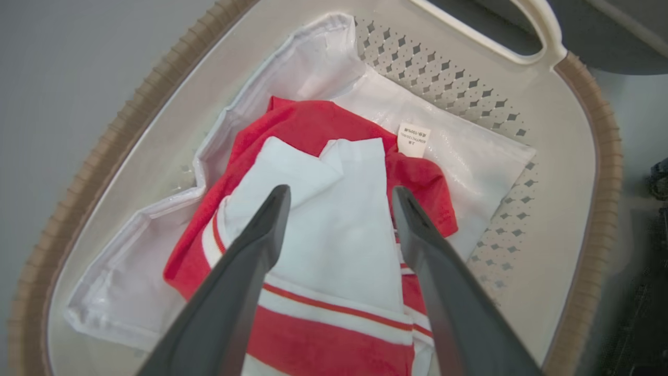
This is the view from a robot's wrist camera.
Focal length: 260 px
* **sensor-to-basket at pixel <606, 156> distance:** 13.5 cm.
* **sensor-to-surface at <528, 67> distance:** 15.9 cm.
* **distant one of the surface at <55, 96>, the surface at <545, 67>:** The surface at <55, 96>.
